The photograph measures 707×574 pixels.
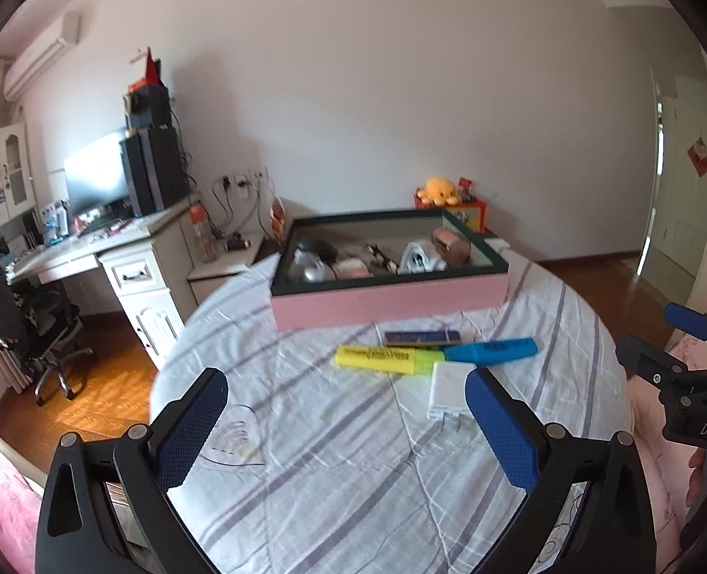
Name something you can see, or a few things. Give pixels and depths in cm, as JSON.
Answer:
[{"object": "pink tray", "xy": [388, 302], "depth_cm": 31.4}, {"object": "white charger", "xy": [447, 395], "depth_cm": 20.7}, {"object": "blue highlighter", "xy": [491, 351], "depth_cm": 25.0}, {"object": "small dark blue box", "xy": [421, 338], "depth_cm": 27.9}, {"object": "yellow highlighter", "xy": [381, 359], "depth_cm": 25.8}, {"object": "bench", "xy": [351, 493], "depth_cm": 15.8}]

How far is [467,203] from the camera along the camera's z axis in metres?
1.319

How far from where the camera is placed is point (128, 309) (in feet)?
3.105

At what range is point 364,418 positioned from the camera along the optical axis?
0.215m

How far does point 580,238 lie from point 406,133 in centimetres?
161.3

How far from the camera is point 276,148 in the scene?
1.232 m

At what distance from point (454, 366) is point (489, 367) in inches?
1.91

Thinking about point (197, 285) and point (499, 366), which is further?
point (197, 285)

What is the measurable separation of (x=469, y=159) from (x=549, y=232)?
2.764 feet

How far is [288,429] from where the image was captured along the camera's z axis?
208mm

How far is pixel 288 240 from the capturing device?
0.430 meters

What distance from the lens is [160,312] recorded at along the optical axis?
0.979m

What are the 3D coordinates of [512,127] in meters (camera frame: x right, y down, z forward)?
(0.919, -0.908, 1.279)

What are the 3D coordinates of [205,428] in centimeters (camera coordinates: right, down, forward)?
(-5.2, 5.0, 8.3)

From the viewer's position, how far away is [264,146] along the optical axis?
1.218 meters

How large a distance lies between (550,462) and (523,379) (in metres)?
0.213

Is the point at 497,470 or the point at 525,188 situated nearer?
the point at 497,470

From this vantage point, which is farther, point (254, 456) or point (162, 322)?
point (162, 322)
